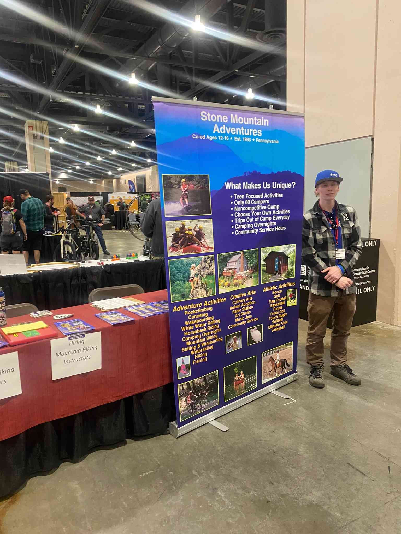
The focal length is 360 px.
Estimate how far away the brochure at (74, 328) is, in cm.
192.5
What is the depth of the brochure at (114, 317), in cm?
207.4
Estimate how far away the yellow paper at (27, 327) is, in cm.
188.3
